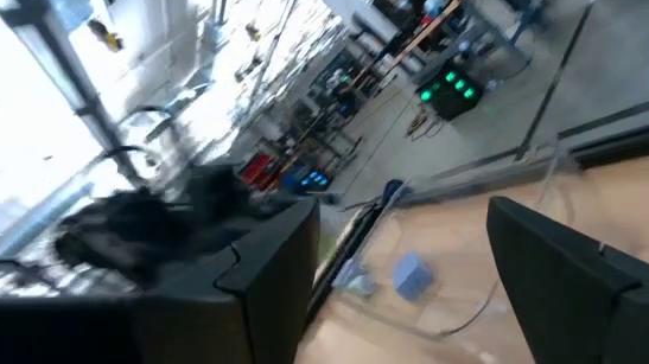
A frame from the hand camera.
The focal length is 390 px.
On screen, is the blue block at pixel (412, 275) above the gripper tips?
No.
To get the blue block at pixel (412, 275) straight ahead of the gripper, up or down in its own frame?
The gripper should go down.
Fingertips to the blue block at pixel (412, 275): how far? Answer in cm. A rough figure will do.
Distance is 42 centimetres.
